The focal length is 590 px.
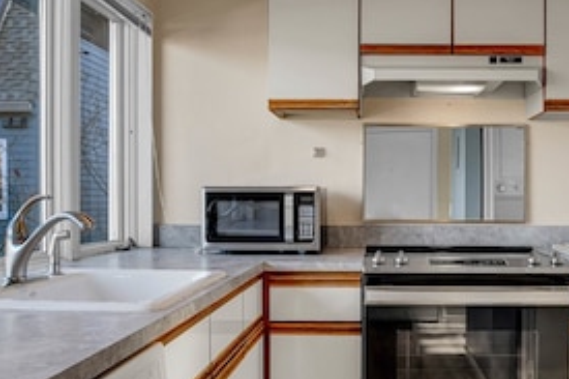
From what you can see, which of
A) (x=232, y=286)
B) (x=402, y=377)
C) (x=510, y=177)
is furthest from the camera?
(x=510, y=177)

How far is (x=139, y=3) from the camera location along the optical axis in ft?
9.61

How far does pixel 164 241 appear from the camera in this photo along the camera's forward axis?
3.06 metres

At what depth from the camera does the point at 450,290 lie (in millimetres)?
2189

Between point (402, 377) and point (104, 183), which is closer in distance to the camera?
point (402, 377)

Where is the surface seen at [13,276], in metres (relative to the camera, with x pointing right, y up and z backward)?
(-0.68, -0.23, -1.69)

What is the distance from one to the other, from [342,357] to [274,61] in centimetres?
130

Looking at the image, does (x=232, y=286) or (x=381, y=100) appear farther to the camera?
(x=381, y=100)

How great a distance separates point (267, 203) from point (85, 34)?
1.03 m

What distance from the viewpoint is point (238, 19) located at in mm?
3045

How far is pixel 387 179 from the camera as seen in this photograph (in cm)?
288

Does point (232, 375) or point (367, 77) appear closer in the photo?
point (232, 375)

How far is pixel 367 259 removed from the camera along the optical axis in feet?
8.09

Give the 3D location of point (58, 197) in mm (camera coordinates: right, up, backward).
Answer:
(-796, -35, -2350)

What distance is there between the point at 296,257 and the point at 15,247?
1119 mm

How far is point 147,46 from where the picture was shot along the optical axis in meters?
3.04

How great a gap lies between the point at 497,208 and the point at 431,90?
26.3 inches

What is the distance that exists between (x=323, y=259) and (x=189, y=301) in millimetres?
1105

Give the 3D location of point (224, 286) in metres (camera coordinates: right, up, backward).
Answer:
(-0.16, -0.28, -1.76)

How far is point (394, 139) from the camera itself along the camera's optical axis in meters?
2.87

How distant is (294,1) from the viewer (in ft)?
8.66

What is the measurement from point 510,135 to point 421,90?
502 millimetres

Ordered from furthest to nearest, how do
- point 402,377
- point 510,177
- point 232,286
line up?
1. point 510,177
2. point 402,377
3. point 232,286
